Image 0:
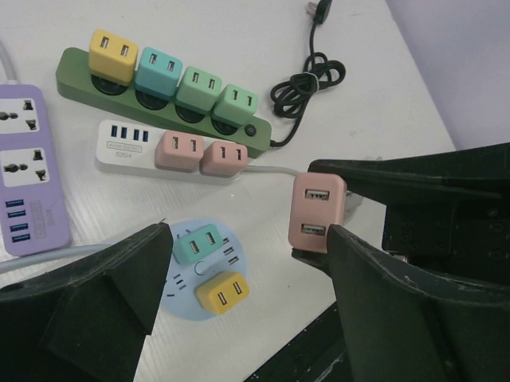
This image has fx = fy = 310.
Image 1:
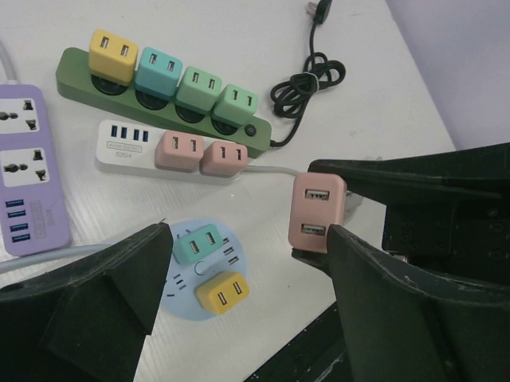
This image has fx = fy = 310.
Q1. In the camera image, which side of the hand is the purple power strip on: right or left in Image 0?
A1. left

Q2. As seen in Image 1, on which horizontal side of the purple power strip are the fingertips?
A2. right

